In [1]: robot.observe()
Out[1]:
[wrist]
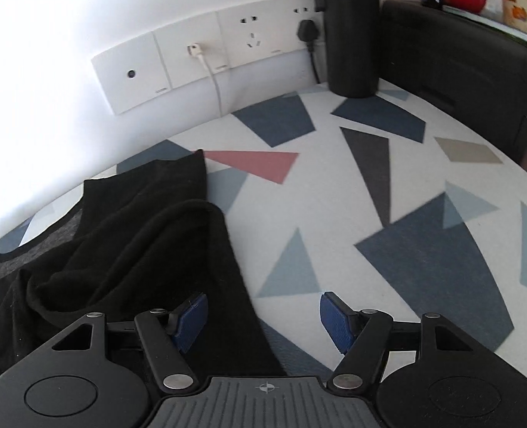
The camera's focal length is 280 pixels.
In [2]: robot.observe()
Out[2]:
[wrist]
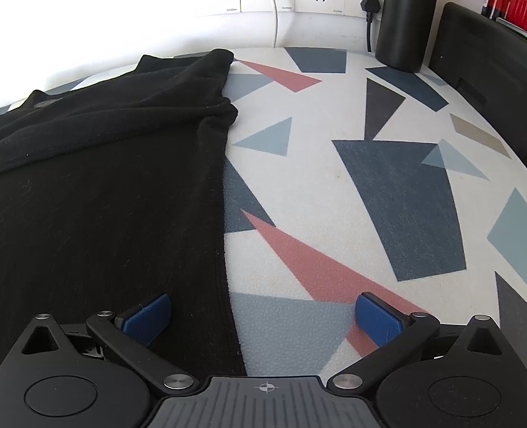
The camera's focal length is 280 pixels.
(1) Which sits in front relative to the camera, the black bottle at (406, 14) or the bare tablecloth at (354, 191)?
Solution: The bare tablecloth.
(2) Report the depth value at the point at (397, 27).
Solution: 0.34 meters.
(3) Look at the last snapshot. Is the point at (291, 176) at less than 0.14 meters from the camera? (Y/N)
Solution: N.
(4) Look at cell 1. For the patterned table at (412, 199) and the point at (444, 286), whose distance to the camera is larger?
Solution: The patterned table at (412, 199).
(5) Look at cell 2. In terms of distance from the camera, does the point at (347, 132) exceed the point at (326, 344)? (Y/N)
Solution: Y.
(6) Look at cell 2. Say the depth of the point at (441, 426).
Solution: 0.04 meters.
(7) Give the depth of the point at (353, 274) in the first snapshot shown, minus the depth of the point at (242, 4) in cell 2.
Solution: -0.16 meters.
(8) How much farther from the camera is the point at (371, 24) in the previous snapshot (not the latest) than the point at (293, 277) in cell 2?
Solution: 0.15 meters.
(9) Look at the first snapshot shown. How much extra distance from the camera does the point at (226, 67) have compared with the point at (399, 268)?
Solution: 0.16 meters.
